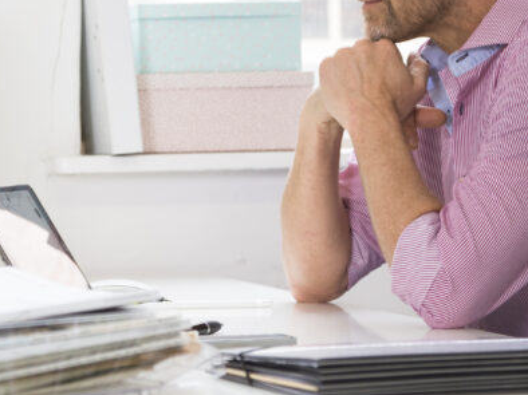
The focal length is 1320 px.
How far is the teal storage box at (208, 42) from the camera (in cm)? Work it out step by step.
Endpoints: (134, 38), (300, 35)
True size ≈ 29.8 cm
Size in pixels = √((300 − 134)² + (38 − 35)²) = 166 px
Distance from the camera = focal length × true size ÷ size in pixels = 1320 × 29.8 ÷ 166 = 237.0 cm
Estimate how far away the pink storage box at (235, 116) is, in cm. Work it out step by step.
Endpoints: (138, 96), (310, 93)
True size ≈ 30.7 cm
Size in pixels = √((310 − 138)² + (96 − 93)²) = 172 px
Distance from the camera = focal length × true size ÷ size in pixels = 1320 × 30.7 ÷ 172 = 235.6 cm
